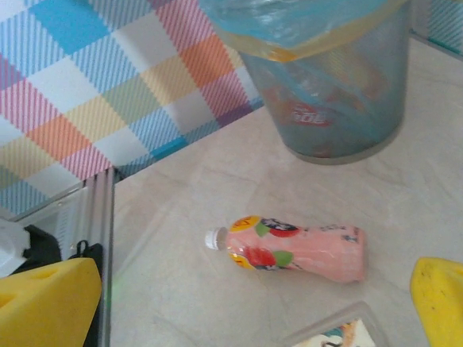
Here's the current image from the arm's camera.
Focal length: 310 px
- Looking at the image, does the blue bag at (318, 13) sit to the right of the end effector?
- Yes
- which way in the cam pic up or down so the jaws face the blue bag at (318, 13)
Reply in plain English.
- Should be up.
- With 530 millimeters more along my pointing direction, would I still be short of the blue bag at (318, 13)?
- No
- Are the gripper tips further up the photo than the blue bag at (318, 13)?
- No.
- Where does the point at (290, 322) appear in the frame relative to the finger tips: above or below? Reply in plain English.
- The point at (290, 322) appears below the finger tips in the frame.
